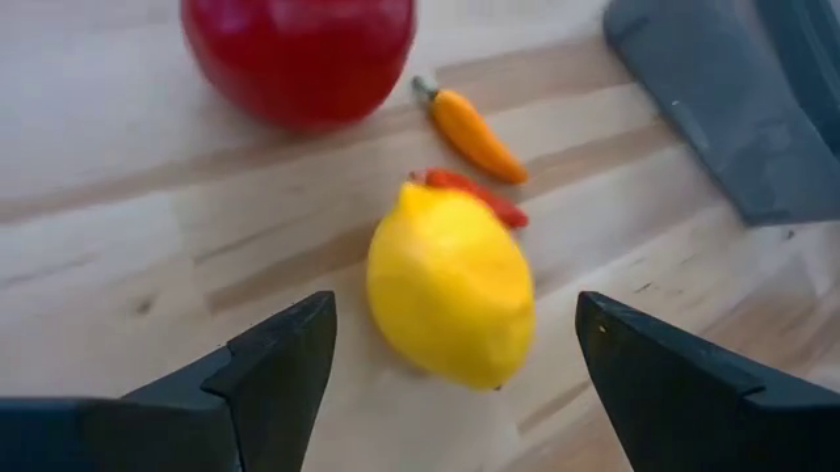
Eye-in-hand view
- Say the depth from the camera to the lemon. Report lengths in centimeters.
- Approximately 12.0 cm.
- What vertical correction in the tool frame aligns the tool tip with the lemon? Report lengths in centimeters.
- 0.1 cm up.
